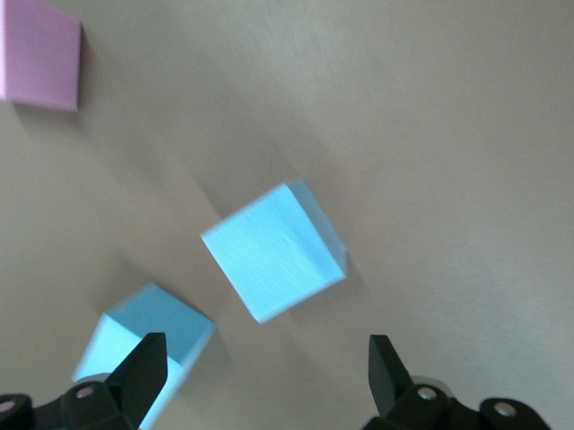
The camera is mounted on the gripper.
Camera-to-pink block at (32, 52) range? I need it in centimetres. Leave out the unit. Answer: 23.0
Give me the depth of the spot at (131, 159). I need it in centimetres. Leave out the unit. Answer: 27.2
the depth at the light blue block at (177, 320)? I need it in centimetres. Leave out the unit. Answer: 26.3
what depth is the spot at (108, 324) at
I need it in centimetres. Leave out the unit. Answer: 23.0
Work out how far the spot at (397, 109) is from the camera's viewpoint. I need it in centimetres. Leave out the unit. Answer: 23.2
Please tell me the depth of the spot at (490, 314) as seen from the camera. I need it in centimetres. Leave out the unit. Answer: 24.4
